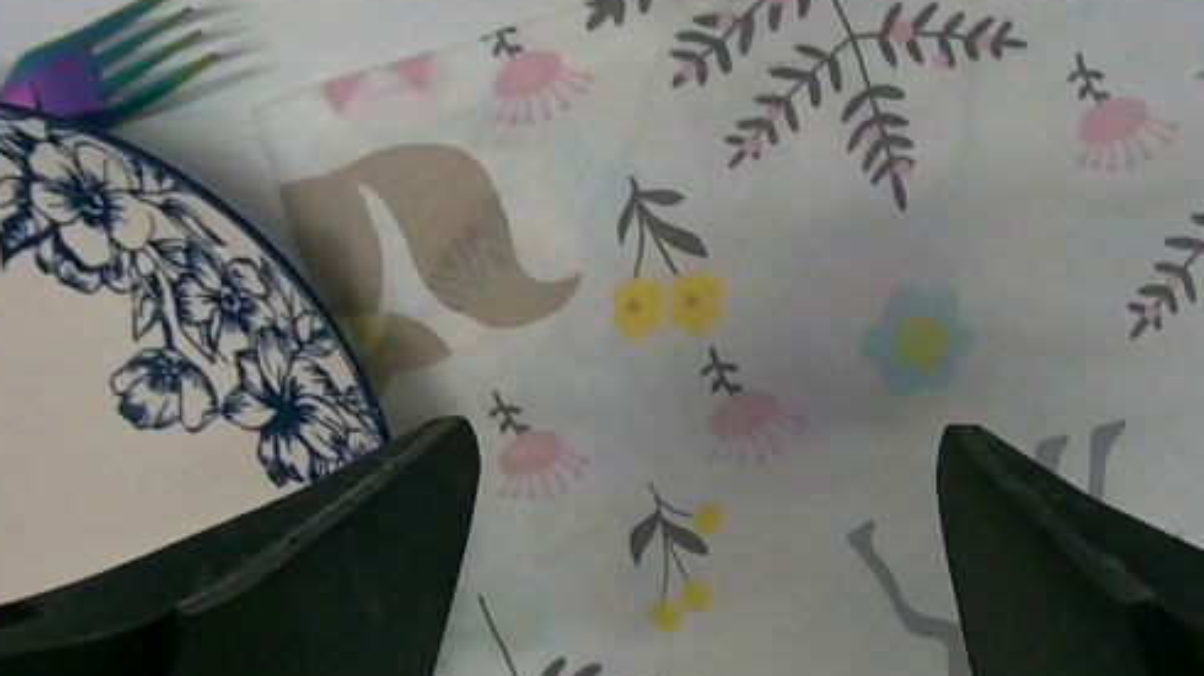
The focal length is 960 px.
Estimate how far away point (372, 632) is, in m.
0.109
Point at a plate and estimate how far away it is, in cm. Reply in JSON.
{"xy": [158, 377], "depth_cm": 23.5}
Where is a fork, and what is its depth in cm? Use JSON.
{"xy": [89, 77], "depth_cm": 23.1}
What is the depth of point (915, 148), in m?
0.235
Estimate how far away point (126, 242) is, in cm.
22.7
